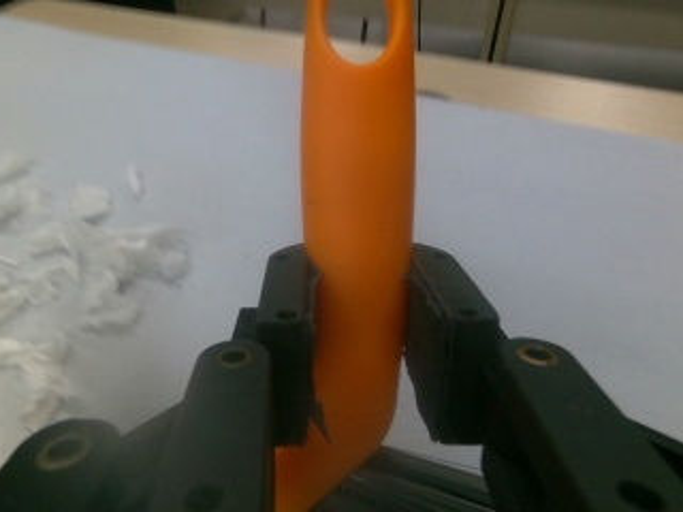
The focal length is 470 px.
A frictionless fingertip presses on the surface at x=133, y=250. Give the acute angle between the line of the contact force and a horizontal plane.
About 89 degrees.

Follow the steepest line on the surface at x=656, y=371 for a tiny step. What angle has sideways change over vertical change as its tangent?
About 90 degrees.

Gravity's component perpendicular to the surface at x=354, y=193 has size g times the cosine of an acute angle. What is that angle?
About 51 degrees.

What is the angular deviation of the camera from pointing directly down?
About 41 degrees.

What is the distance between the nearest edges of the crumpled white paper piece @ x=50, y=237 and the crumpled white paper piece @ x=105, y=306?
About 32 millimeters.

